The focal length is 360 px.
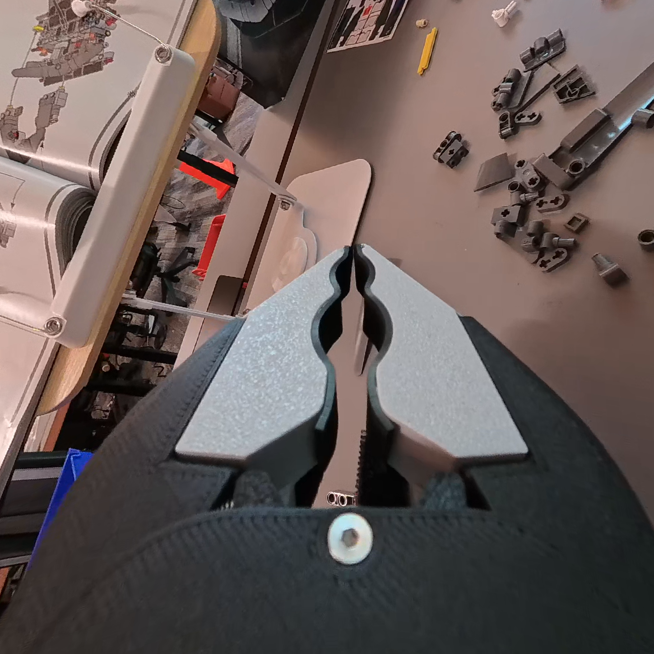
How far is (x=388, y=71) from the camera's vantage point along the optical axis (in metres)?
0.333

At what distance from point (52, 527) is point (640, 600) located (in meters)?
0.082

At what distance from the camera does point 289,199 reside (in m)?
0.380

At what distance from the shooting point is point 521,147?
0.203m

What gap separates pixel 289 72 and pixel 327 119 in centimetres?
19.9

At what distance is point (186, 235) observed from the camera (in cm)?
396.4

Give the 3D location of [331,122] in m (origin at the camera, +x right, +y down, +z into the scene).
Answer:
(0.006, -0.245, 0.402)

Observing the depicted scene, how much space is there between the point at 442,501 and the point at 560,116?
22.8 centimetres

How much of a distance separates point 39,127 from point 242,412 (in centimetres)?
28.2

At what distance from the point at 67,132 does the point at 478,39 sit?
0.988 ft

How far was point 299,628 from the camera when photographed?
0.047 metres

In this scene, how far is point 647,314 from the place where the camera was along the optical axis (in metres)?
0.144

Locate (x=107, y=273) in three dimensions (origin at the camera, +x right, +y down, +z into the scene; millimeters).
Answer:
(-144, -39, 251)

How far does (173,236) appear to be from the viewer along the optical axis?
4392 mm

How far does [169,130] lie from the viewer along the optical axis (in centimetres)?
24.7

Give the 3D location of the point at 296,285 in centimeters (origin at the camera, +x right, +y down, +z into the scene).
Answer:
(-0.9, -1.4, 10.9)

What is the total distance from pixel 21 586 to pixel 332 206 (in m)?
0.337

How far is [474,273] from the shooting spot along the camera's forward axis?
0.699 ft
